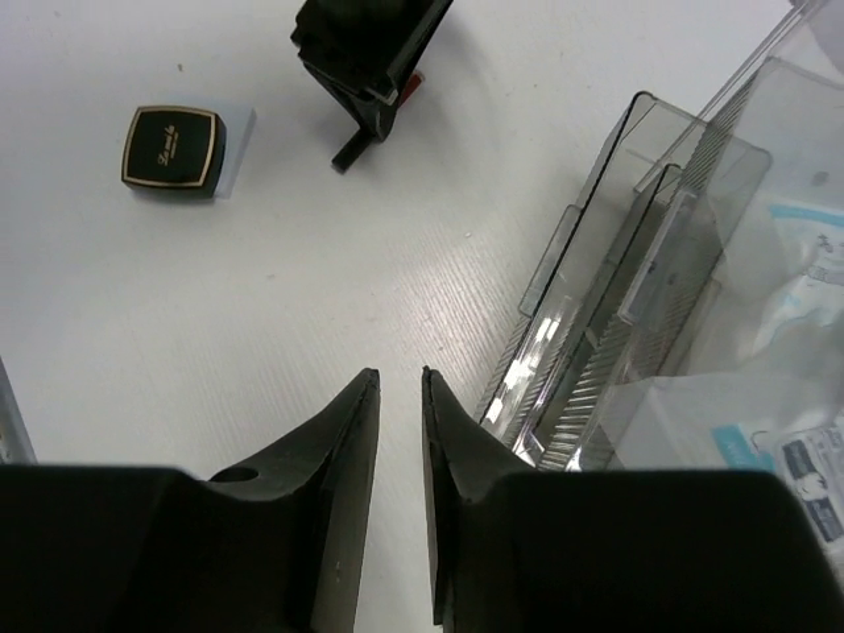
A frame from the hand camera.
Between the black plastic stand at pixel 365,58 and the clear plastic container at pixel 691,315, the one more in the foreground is the clear plastic container.
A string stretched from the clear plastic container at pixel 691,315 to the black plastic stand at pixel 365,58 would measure 23.5 centimeters.
